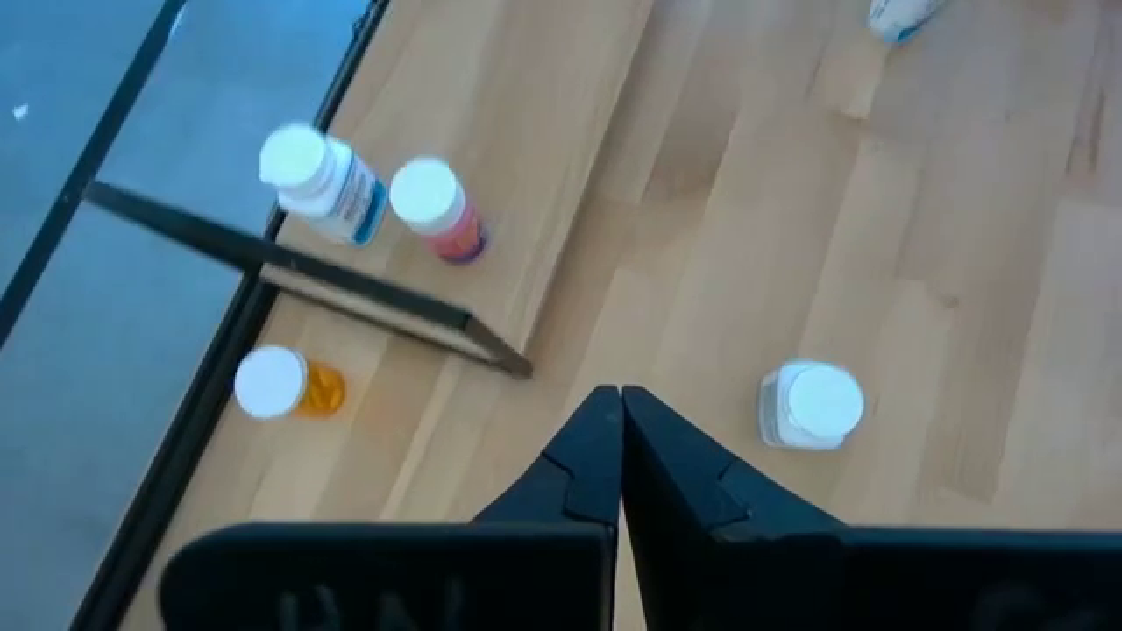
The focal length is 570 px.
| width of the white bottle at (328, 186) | 5 centimeters |
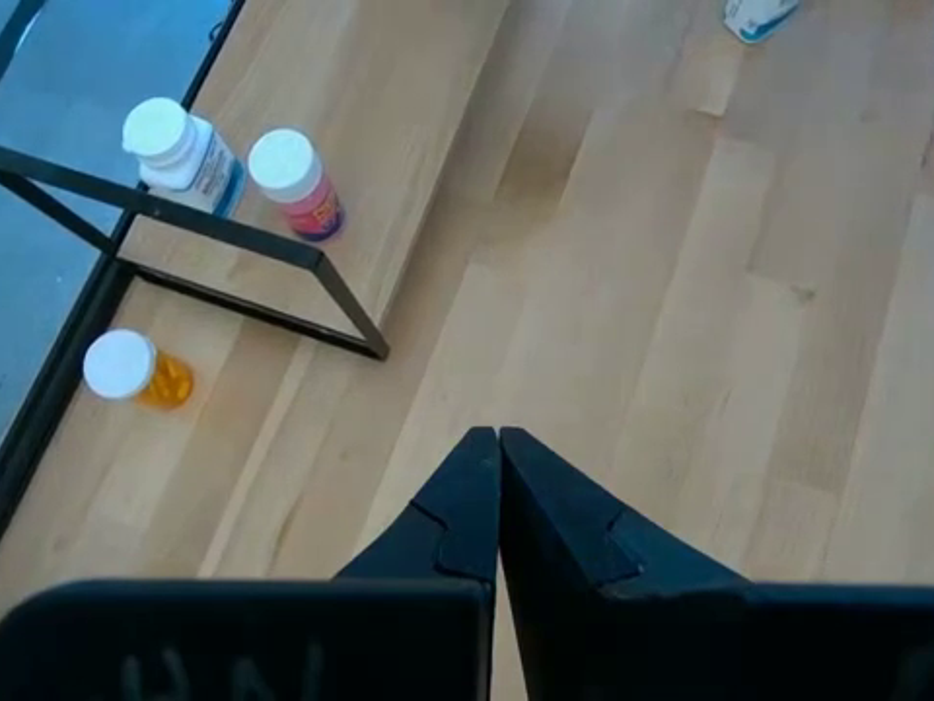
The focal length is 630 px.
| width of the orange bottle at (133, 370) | 4 centimeters |
